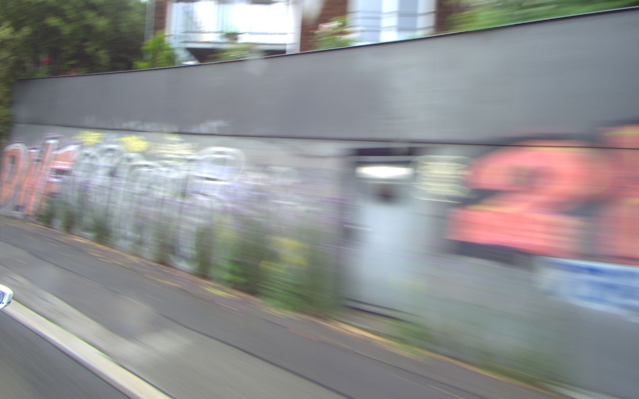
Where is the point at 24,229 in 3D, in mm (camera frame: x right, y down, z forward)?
(-6625, 448, 7346)

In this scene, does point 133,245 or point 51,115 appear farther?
point 51,115

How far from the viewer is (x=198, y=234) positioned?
17.4ft

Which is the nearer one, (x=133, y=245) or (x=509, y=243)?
(x=509, y=243)

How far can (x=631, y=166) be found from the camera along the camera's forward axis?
9.31ft

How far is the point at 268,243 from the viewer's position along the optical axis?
459 cm

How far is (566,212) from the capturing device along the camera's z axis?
9.90ft

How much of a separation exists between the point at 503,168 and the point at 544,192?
1.38 feet

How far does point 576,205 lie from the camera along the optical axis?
298 cm

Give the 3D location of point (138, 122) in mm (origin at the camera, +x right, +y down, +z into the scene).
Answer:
(-3731, -1688, 6707)

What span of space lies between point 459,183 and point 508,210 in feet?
1.76

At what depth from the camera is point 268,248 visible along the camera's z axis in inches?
180

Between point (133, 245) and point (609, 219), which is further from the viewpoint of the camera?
point (133, 245)

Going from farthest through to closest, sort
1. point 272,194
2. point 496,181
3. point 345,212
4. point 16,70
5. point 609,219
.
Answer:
1. point 16,70
2. point 272,194
3. point 345,212
4. point 496,181
5. point 609,219

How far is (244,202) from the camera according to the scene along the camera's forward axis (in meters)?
4.78

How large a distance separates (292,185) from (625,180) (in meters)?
3.54

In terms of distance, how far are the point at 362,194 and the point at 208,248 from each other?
104 inches

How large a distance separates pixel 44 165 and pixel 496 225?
1010 cm

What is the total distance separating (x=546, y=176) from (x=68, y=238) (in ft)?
28.1

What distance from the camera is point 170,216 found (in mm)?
5871

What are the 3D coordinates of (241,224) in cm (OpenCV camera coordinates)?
(-115, 22, 475)

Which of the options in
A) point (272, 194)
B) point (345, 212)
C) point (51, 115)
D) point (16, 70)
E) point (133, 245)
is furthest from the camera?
point (16, 70)

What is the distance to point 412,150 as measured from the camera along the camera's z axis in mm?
3913
